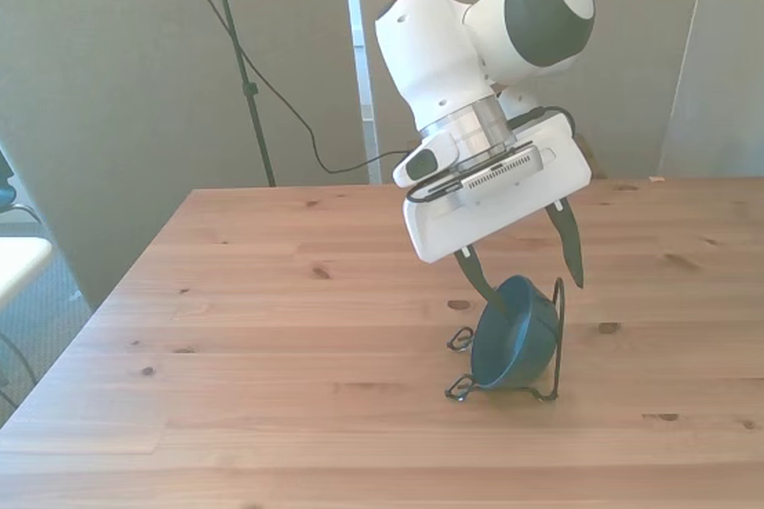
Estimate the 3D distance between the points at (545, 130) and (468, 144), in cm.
8.8
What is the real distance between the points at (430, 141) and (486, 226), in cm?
10.4
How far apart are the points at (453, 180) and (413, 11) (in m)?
0.163
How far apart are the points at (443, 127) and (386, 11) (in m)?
0.124
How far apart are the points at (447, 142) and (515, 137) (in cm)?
7.6
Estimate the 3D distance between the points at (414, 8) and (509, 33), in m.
0.095
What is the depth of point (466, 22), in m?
0.567
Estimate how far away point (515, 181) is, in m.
0.552
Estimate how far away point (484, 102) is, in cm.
52.4
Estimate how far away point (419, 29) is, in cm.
50.8
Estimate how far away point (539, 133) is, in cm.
55.0
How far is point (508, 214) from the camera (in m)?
0.553
